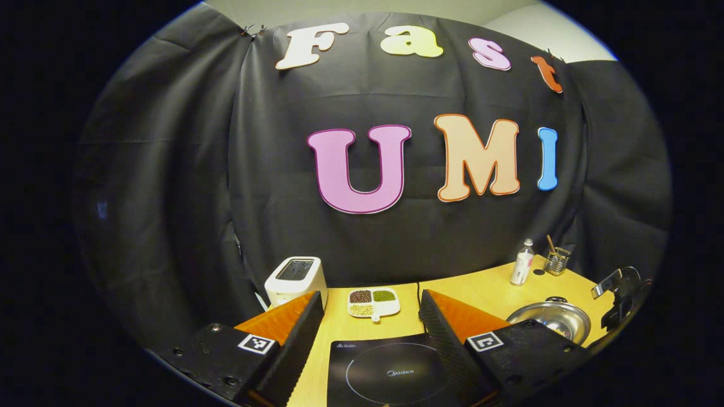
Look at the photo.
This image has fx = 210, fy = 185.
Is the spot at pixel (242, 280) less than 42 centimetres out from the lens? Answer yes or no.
no
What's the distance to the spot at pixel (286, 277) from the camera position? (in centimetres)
roughly 47.1 centimetres
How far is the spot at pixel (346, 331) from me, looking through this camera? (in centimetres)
roughly 43.1 centimetres
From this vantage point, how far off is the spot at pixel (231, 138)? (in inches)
roughly 24.6 inches
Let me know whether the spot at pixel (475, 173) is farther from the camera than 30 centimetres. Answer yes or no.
yes
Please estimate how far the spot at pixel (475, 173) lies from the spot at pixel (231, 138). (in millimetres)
roughly 882 millimetres
